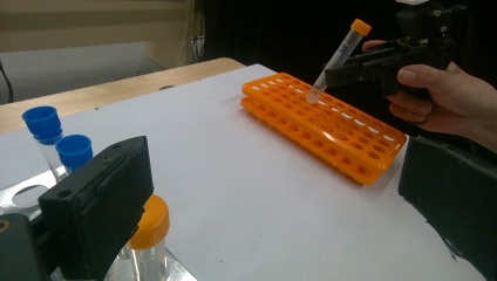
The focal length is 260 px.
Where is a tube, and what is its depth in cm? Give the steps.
Location: (336, 62)
Opposite edges: (311, 102), (364, 22)
Span in pixels = √((364 - 311)² + (102 - 22)²) = 96 px
Real span ≈ 12.4 cm
Depth = focal length · real span / span in pixels = 260 · 12.4 / 96 = 33.6 cm
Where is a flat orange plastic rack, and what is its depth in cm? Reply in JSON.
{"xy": [327, 125], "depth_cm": 36.0}
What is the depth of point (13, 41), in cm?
113.8
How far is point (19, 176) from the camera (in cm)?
25.3
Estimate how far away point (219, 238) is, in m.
0.244
